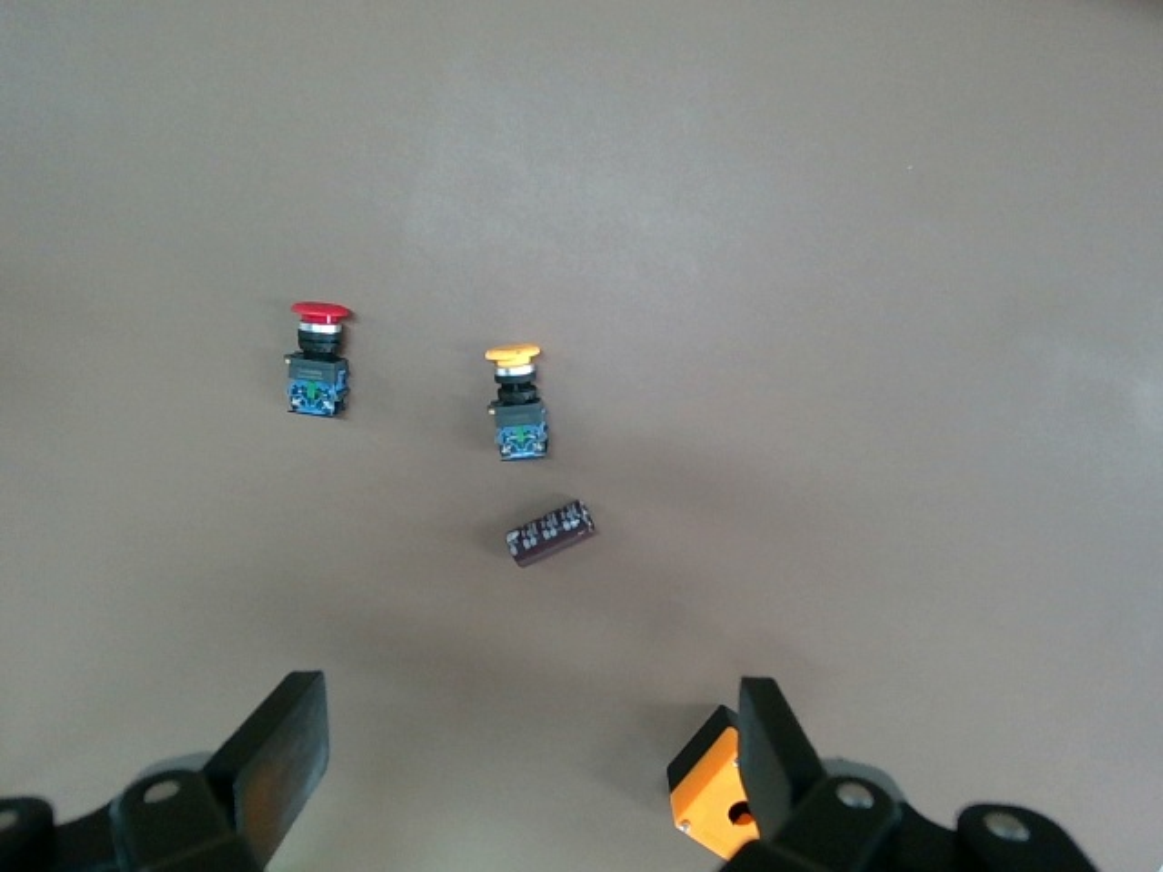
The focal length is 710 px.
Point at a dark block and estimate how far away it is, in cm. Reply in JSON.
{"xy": [551, 533], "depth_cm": 51.8}
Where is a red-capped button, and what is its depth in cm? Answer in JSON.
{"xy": [320, 360], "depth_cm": 49.5}
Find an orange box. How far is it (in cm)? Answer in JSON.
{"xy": [709, 800], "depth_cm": 50.5}
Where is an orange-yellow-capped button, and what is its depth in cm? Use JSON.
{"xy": [516, 396], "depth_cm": 49.8}
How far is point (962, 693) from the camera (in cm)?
56.4
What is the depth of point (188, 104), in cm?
48.5
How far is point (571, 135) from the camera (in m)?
0.49
